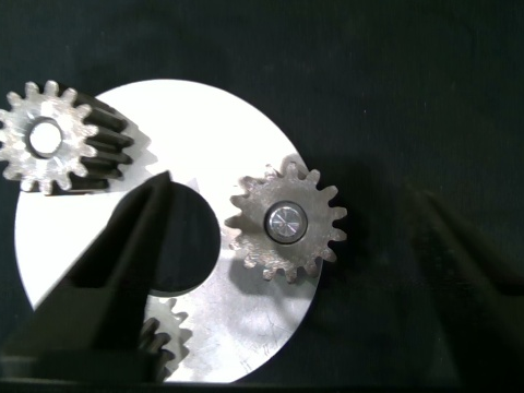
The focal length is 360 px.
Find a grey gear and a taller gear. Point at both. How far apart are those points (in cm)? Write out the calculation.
Grey gear: at (283, 223), depth ~ 12.8 cm
Taller gear: at (45, 138), depth ~ 13.0 cm
Difference in the image plane ~ 9.3 cm
Depth difference = 13.0 - 12.8 = 0.2 cm
Straight-line distance = sqrt(difference in the image plane**2 + depth difference**2) = sqrt(9.3**2 + 0.2**2) = 9.3 cm
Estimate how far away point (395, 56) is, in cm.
15.4
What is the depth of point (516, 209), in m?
0.153
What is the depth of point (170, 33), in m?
0.161
